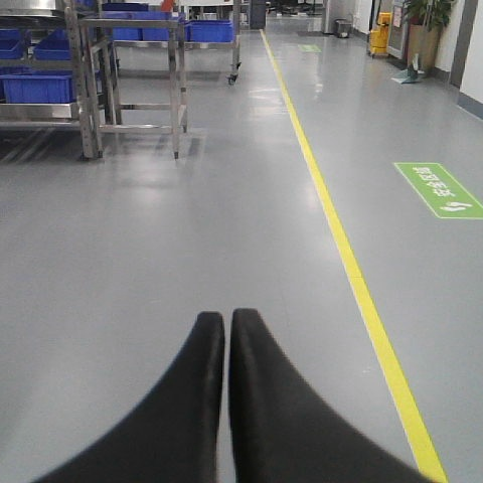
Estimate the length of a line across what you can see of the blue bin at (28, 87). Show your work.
True size: about 34.8 cm
Endpoints: (4, 87), (72, 87)
Size in the image = 72 - 4 = 68 px
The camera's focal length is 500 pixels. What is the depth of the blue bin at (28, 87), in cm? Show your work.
Distance = focal length * true size / size in the image = 500 * 34.8 / 68 = 255.9 cm
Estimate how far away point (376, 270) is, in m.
1.88
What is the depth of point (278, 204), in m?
2.39
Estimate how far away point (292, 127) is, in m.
3.58
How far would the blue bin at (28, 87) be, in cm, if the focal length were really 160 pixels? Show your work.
Distance = focal length * true size / size in the image = 160 * 34.8 / 68 = 81.9 cm
